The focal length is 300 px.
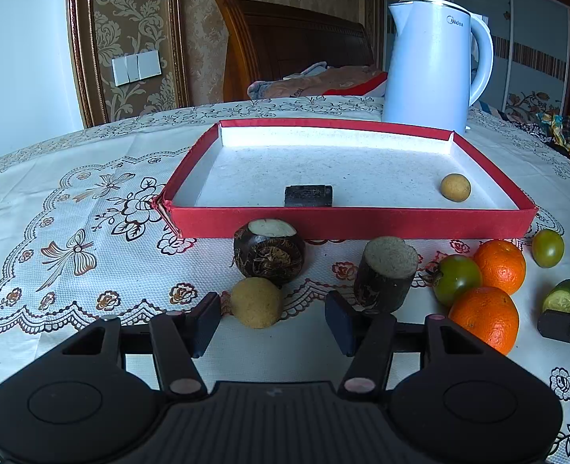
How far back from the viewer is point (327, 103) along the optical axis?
0.573m

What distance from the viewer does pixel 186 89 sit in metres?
0.954

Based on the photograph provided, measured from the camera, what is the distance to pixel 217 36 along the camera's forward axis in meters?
1.022

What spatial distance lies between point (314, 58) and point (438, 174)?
4.860 ft

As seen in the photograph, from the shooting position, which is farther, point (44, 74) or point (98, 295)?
point (44, 74)

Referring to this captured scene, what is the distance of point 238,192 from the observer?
0.269 meters

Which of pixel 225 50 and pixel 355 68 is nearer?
pixel 225 50

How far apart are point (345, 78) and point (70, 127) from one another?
126.6 centimetres

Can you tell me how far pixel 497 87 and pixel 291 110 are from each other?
136.18 inches

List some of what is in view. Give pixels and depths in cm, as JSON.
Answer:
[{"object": "small tan round fruit", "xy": [255, 302], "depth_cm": 14.7}, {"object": "red tray", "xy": [335, 134], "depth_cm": 35.0}]

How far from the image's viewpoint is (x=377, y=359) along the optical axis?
0.070m

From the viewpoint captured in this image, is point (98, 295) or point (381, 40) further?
point (381, 40)

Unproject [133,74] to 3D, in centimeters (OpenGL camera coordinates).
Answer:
(-46.8, 49.0, -74.4)

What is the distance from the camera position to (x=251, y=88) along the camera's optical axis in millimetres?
1070

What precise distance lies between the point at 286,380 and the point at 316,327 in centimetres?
3.6

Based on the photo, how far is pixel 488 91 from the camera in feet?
8.467

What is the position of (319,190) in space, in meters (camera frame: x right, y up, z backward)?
(0.024, 0.029, -0.204)

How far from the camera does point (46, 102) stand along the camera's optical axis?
574 mm
